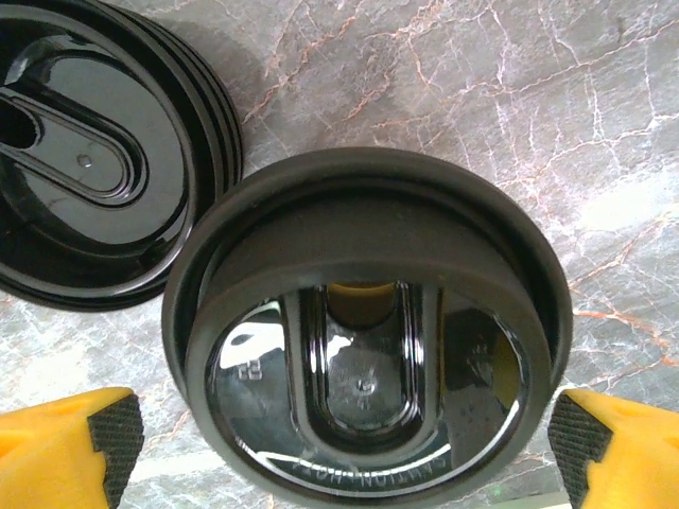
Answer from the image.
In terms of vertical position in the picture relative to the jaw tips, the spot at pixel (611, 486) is further down.
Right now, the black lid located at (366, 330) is 0.024 metres from the gripper tips.
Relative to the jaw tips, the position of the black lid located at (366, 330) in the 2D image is higher.
